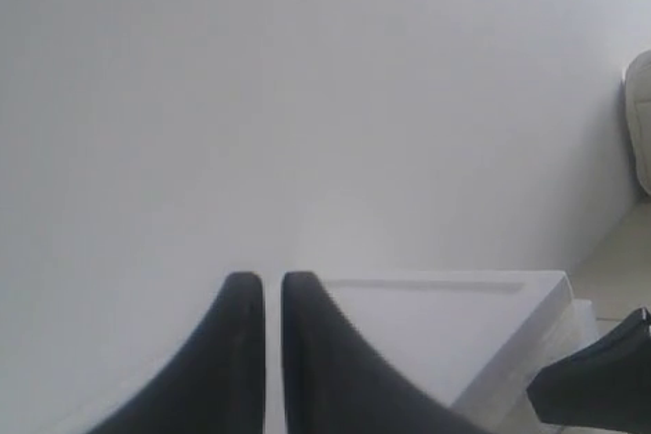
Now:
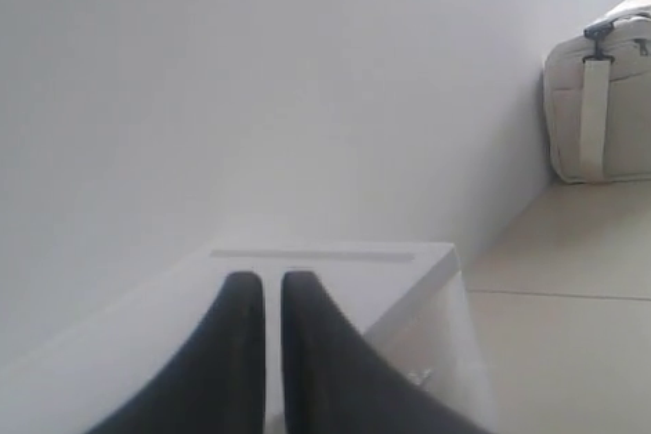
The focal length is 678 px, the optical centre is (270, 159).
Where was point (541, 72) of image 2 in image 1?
[621, 84]
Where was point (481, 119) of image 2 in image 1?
[563, 136]
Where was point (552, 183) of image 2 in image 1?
[639, 200]
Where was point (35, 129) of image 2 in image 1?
[118, 163]
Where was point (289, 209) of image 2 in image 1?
[371, 237]
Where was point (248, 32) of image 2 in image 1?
[322, 56]
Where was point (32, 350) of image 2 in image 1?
[121, 391]
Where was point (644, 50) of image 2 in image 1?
out of view
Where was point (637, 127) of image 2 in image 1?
out of view
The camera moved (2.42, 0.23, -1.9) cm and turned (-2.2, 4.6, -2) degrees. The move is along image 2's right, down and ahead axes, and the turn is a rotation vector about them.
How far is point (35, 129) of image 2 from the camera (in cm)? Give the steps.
Match in image 1: (118, 163)
Lens distortion: small
With the camera's turn undone = (118, 163) rotated by (2.2, -4.6, 2) degrees = (60, 130)
Shift in x = 60 − 35 = 25 px
Pixels from centre = 60 − 270 = -210 px
Depth = (focal length × move right − pixels from centre × move ahead) / shift = (678 × 2.42 − (-210) × (-1.9)) / 25 = (1640.76 − 399) / 25 = 1241.76 / 25 = 49.7 cm
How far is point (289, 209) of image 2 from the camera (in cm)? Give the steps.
Match in image 1: (371, 237)
Lens distortion: small
With the camera's turn undone = (371, 237) rotated by (2.2, -4.6, 2) degrees = (313, 213)
Shift in x = 313 − 289 = 24 px
Pixels from centre = 313 − 270 = 43 px
Depth = (focal length × move right − pixels from centre × move ahead) / shift = (678 × 2.42 − 43 × (-1.9)) / 24 = (1640.76 − (-81.7)) / 24 = 1722.46 / 24 = 71.8 cm
